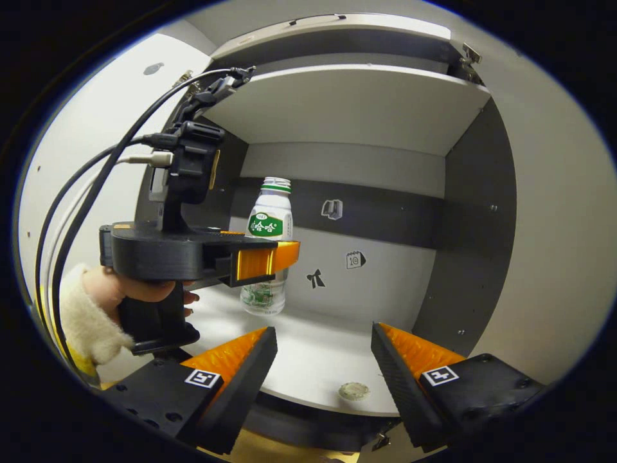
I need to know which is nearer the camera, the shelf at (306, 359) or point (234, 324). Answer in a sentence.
Weighing the shelf at (306, 359) against point (234, 324) for camera distance, the nearer is the shelf at (306, 359).
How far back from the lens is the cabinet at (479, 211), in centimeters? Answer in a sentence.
Looking through the camera, the cabinet at (479, 211) is about 19.1 centimeters away.
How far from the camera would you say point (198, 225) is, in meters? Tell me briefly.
The range from the camera to point (198, 225) is 0.400 meters.
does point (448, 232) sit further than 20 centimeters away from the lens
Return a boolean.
True
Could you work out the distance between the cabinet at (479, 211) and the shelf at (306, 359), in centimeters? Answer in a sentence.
The vector from the cabinet at (479, 211) to the shelf at (306, 359) has a length of 33.4 centimeters.
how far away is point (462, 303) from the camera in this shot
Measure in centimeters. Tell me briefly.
Point (462, 303) appears at a camera distance of 18.9 centimeters.
